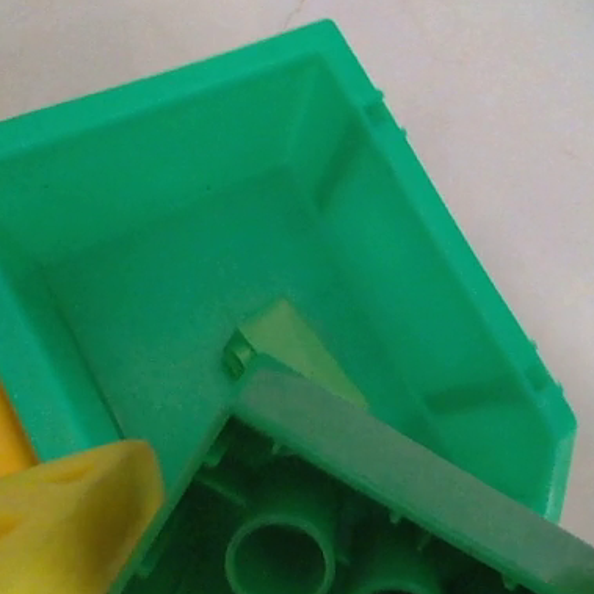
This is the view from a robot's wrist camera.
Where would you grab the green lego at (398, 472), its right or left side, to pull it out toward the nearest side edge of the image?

Right.

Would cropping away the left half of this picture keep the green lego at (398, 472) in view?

Yes.

